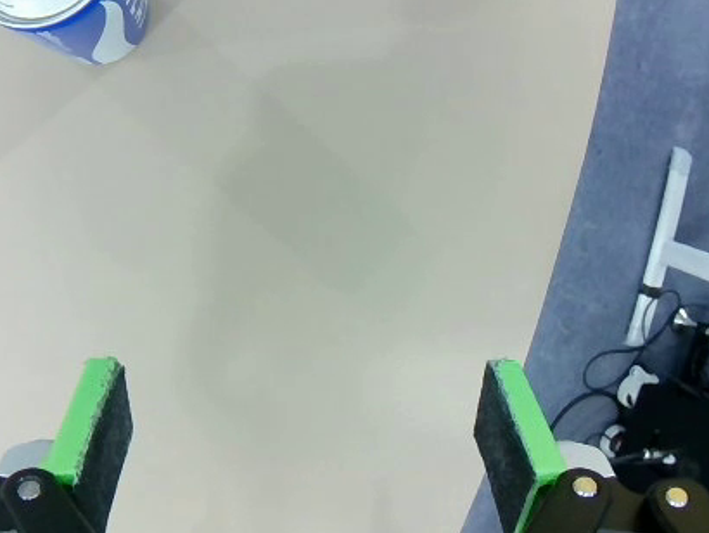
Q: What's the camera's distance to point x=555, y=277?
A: 145.9 centimeters.
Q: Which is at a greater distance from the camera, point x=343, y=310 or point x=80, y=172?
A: Point x=343, y=310.
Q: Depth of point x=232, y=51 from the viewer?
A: 30.4 centimeters.
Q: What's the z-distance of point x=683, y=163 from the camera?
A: 143.4 centimeters.
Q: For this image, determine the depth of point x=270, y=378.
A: 35.1 centimeters.
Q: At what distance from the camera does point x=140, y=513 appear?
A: 35.1 centimeters.
